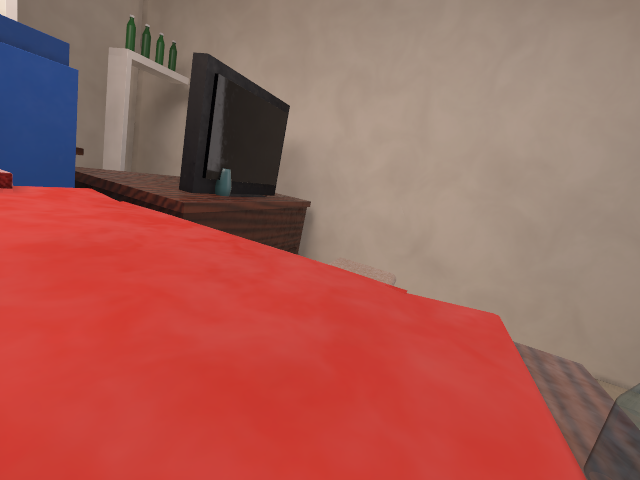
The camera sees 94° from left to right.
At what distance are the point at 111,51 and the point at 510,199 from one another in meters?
3.344

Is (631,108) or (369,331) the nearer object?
(369,331)

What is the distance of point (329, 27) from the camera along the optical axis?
254.5 cm

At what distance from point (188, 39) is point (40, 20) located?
3.819 feet

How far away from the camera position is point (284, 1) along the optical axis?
2.659 metres

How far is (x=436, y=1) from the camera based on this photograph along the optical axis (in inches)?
88.12

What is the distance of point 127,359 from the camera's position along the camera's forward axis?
0.436 ft

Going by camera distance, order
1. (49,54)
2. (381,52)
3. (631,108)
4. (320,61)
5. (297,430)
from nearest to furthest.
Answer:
(297,430) < (49,54) < (631,108) < (381,52) < (320,61)

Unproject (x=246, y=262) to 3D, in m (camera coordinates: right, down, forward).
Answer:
(-0.071, 0.022, 0.291)

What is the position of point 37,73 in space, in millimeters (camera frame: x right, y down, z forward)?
(-952, -561, 1010)

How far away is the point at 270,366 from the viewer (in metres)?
0.148

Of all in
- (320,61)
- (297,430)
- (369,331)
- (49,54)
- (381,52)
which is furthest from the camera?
(320,61)

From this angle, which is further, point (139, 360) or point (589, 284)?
point (589, 284)

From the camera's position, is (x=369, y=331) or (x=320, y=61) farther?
(x=320, y=61)

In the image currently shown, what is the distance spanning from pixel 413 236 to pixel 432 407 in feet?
8.113

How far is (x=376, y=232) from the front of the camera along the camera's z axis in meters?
2.613

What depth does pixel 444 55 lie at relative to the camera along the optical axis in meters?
2.262

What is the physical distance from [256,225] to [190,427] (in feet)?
6.241

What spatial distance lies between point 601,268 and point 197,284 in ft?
9.057

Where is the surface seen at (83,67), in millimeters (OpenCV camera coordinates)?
(-2278, -1661, 2888)

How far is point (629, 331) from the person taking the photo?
6.764 ft

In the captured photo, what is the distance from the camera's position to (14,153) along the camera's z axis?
39.77 inches

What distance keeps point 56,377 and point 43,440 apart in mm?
30
